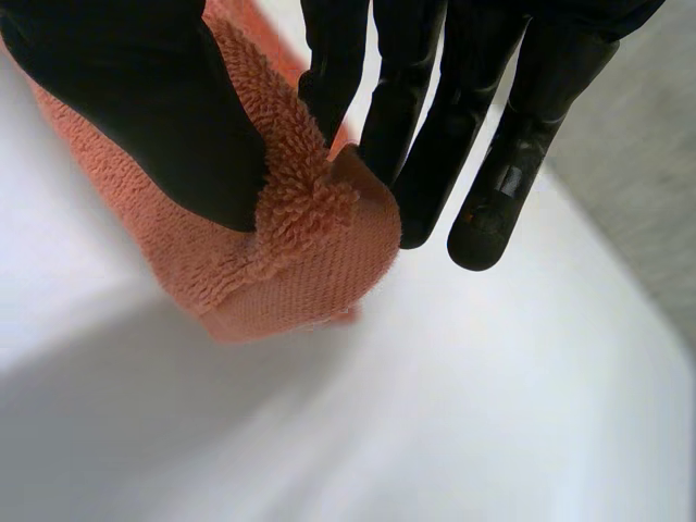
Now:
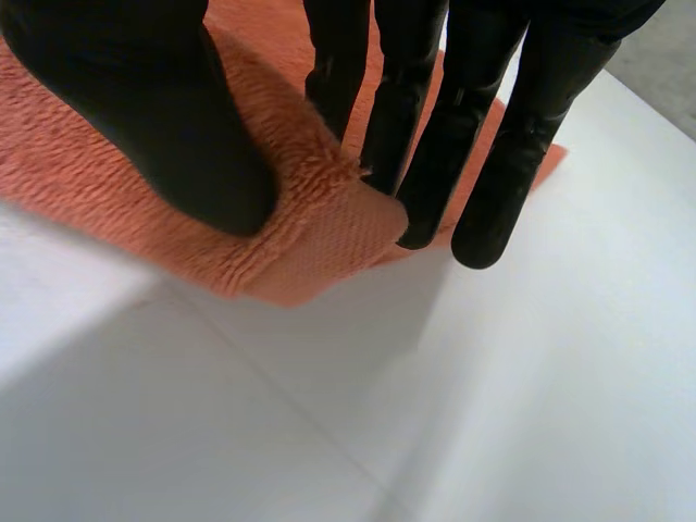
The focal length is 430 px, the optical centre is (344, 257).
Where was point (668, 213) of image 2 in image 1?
[596, 341]
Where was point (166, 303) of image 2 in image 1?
[279, 356]
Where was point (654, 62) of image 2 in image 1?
[612, 216]
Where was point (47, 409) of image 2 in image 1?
[218, 408]
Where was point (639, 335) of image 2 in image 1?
[554, 430]
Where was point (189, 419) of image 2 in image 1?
[287, 429]
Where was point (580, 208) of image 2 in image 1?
[533, 329]
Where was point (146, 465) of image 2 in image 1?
[264, 451]
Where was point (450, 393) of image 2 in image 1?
[428, 443]
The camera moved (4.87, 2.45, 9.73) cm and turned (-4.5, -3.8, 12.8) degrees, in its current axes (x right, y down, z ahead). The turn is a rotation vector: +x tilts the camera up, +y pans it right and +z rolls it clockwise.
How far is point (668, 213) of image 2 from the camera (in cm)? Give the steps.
Same point in image 1: (596, 341)
Lens distortion: small
Without the rotation = (596, 341) rotated by (4.5, 3.8, -12.8) degrees = (643, 247)
Shift in y = 247 - 213 = 34 px
Pixels from centre = 247 - 257 = -10 px
Depth = (focal length · move down - pixels from centre · move ahead) / shift = (430 · 2.45 - (-10) · 9.73) / 34 = (1053.5 - (-97.3)) / 34 = 1150.8 / 34 = 33.8 cm
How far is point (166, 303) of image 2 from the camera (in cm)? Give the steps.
Same point in image 1: (279, 356)
Lens distortion: small
Without the rotation = (279, 356) rotated by (4.5, 3.8, -12.8) degrees = (328, 329)
Shift in x = 328 - 166 = 162 px
Pixels from centre = 328 - 344 = -16 px
Depth = (focal length · move right - pixels from centre · move ahead) / shift = (430 · 4.87 - (-16) · 9.73) / 162 = (2094.1 - (-155.68)) / 162 = 2249.78 / 162 = 13.9 cm
